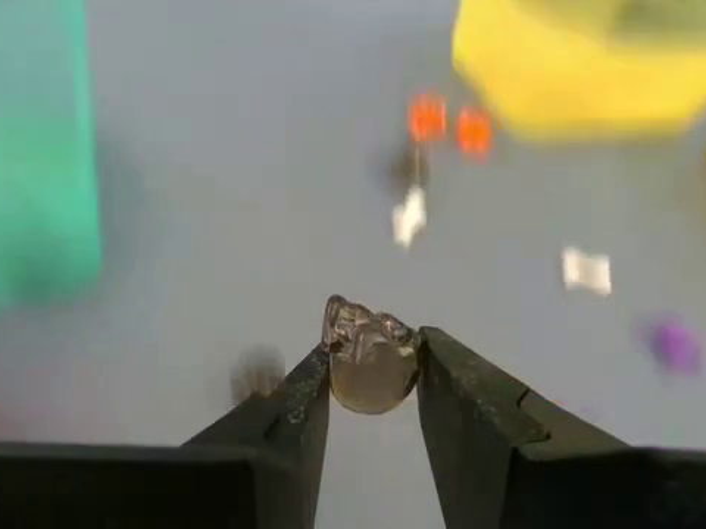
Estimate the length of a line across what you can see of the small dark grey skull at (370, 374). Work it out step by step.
Actual size: about 2.2 cm
Endpoints: (370, 310), (370, 413)
Apparent size = 413 - 310 = 103 px
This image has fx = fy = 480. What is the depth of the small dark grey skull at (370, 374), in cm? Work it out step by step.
Distance from the camera = focal length * actual size / apparent size = 480 * 2.2 / 103 = 10.3 cm
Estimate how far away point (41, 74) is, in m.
0.27
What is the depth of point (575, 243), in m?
0.27
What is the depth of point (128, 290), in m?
0.20
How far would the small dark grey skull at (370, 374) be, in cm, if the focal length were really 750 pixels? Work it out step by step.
Distance from the camera = focal length * actual size / apparent size = 750 * 2.2 / 103 = 16.0 cm
